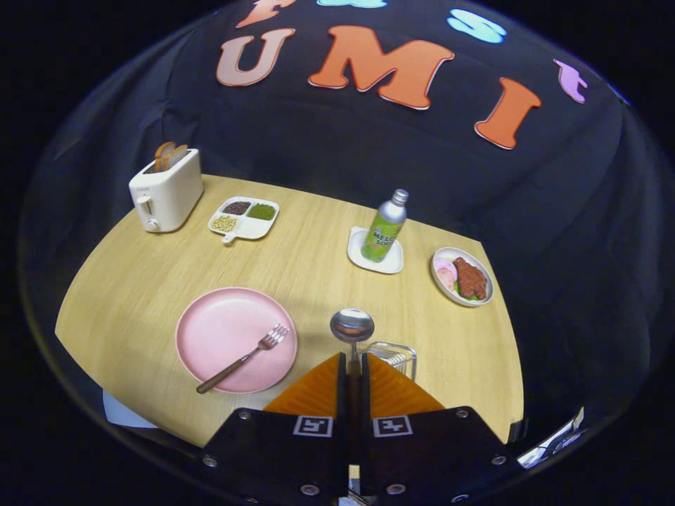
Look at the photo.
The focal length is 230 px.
The divided tray seen at 245,217 is how far from the spot at 528,384?
[a] 21.7 cm
[b] 116.3 cm
[c] 38.0 cm
[d] 66.5 cm
b
From the camera's point of view, is the spot at 492,353 or the divided tray seen at 245,217 farther away?
[a] the spot at 492,353
[b] the divided tray seen at 245,217
b
distance from camera to the spot at 341,104?
[a] 50.4 cm
[b] 88.3 cm
a
How much distance separates the camera from the spot at 434,375?
[a] 17.6 cm
[b] 59.2 cm
[c] 9.6 cm
[d] 32.3 cm
d
How far into the scene is the spot at 202,391, counting from the camera?
[a] 58.5 cm
[b] 35.7 cm
[c] 21.7 cm
[d] 96.0 cm
c
Please tell me the depth of the spot at 536,308 as seen from the camera.
[a] 125.4 cm
[b] 17.9 cm
[c] 34.2 cm
[d] 65.5 cm
d
Give the depth of the spot at 166,215 relative to the camera.
[a] 58.0 cm
[b] 27.4 cm
[c] 39.9 cm
c
